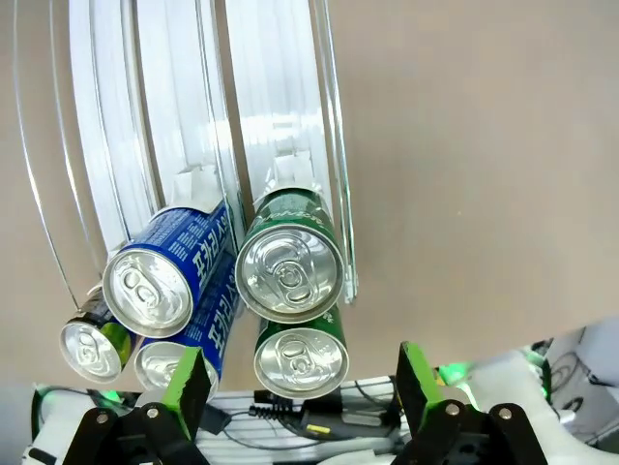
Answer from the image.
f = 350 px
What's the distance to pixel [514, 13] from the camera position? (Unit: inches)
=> 9.2 inches.
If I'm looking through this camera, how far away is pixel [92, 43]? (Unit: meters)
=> 0.227 meters.
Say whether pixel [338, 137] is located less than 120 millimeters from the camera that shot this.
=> No.
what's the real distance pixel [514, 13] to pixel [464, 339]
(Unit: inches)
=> 13.5 inches.
